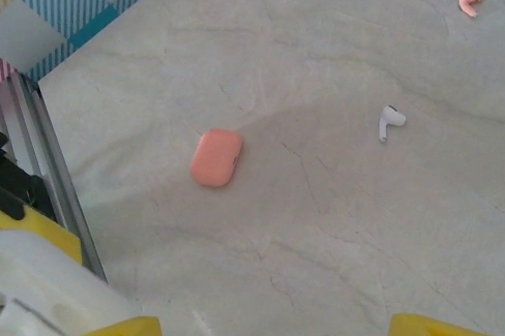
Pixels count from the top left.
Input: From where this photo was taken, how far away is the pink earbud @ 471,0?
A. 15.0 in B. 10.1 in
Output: A.
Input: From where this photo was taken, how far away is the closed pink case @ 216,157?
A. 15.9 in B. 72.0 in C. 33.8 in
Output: A.
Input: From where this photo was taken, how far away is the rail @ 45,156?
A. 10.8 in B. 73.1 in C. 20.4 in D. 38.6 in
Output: C.
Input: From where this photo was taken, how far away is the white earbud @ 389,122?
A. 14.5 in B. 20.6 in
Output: A.
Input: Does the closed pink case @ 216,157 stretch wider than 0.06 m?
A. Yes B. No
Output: B.
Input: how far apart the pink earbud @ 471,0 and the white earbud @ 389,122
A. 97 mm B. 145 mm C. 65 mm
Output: B.
